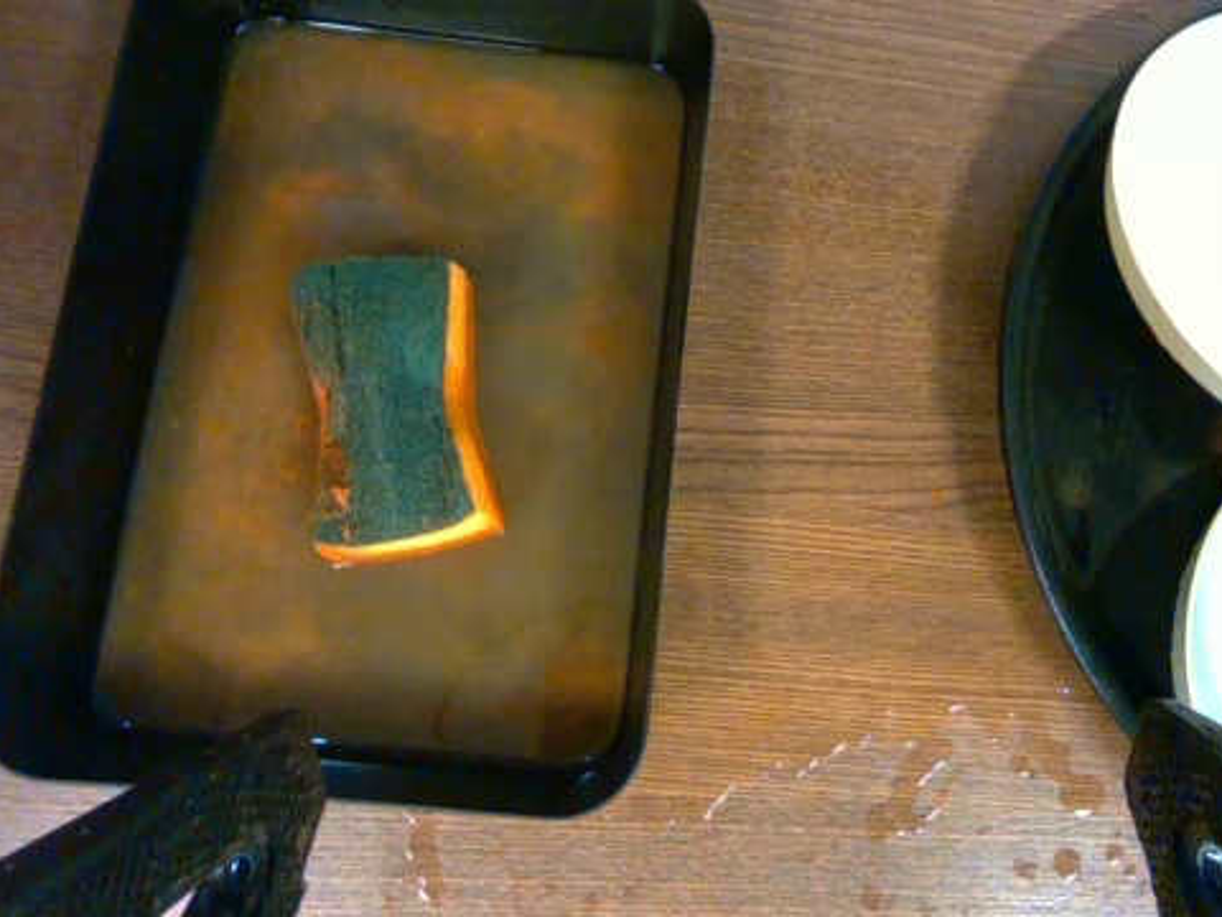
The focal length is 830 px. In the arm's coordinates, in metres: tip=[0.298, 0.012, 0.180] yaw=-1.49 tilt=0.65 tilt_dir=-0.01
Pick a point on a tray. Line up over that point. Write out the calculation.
Tray: pixel (52, 734)
Where the gripper would land: (686, 663)
Offset right in the picture ≈ -0.186 m
Offset up in the picture ≈ -0.021 m
Picture right, in the arm's axes = (cos(yaw), sin(yaw)) = (cos(-1.49), sin(-1.49)) = (0.081, -0.997)
Picture up, in the arm's axes = (-sin(yaw), cos(yaw)) = (0.997, 0.081)
Move = offset right × picture right + offset up × picture up = -0.186 × (0.081, -0.997) + (-0.021) × (0.997, 0.081) = (-0.036, 0.184) m
Target = tip + move = (0.298, 0.012) + (-0.036, 0.184) = (0.262, 0.196) m
Length of the move = √((-0.036)² + 0.184²) = 0.187 m
Already lined up (within 0.02 m)? 0.187 ≥ 0.02, so no
